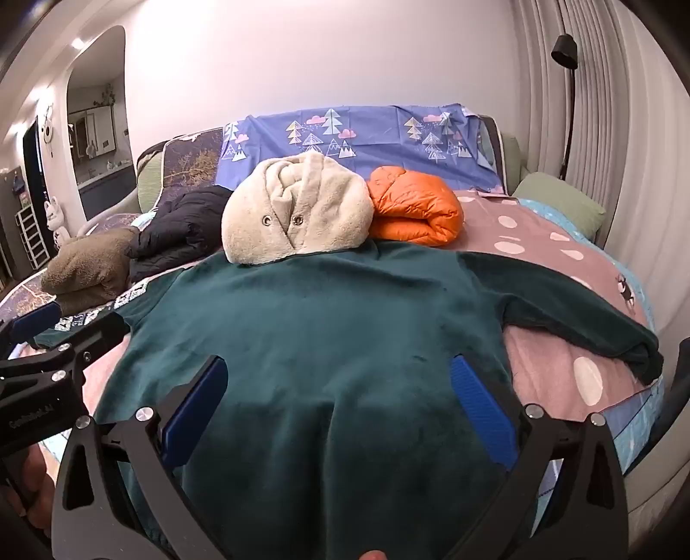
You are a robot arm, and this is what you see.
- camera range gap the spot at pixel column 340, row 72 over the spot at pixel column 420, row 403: 37 inches.
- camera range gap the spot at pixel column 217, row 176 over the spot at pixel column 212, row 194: 23 inches.
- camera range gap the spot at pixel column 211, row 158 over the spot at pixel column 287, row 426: 41 inches.
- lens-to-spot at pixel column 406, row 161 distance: 46 inches.
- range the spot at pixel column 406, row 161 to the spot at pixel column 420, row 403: 48 inches.
